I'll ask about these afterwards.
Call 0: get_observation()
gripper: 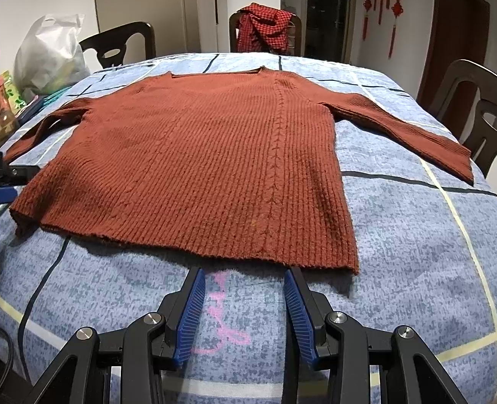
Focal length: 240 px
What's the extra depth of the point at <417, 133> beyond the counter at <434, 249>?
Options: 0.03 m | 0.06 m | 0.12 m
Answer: 0.12 m
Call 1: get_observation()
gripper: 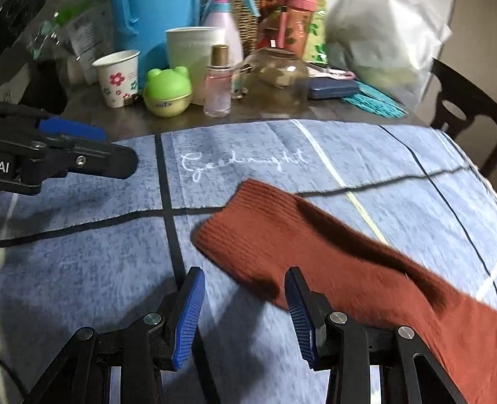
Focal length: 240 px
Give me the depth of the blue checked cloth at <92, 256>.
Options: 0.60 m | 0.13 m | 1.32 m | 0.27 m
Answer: 0.13 m
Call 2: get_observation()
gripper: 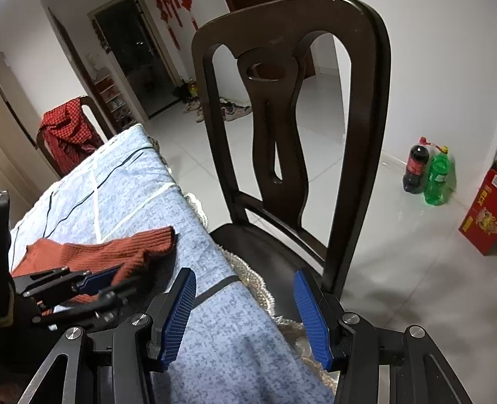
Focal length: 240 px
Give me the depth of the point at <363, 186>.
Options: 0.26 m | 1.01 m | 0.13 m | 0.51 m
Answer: 0.26 m
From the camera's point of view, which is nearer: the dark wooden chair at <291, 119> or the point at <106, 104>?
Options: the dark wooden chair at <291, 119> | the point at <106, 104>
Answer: the dark wooden chair at <291, 119>
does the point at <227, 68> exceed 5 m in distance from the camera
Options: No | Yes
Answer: No
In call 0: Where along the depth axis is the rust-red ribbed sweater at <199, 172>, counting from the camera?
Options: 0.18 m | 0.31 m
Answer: 0.18 m
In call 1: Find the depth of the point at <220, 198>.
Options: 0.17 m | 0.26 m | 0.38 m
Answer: 0.17 m
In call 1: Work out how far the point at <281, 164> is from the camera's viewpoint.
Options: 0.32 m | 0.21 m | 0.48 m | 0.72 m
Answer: 0.21 m
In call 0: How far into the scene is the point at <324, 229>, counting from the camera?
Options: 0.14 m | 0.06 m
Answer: 0.14 m
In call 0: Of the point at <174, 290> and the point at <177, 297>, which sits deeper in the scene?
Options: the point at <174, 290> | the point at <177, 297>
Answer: the point at <174, 290>
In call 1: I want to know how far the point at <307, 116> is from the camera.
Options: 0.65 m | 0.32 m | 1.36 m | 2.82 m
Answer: 0.32 m
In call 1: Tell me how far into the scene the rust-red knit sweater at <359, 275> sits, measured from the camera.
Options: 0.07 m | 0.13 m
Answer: 0.13 m
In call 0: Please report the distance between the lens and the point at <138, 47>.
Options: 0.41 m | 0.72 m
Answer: 0.72 m
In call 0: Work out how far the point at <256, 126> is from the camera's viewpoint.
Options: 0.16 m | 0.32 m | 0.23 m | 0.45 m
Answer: 0.23 m
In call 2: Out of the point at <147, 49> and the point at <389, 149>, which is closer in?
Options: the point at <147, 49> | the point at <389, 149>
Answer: the point at <389, 149>
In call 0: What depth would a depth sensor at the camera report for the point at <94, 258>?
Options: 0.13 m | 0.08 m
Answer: 0.13 m
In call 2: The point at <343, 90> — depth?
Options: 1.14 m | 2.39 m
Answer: 1.14 m
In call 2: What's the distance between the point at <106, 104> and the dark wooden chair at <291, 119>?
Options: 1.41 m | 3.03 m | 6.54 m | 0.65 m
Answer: 3.03 m
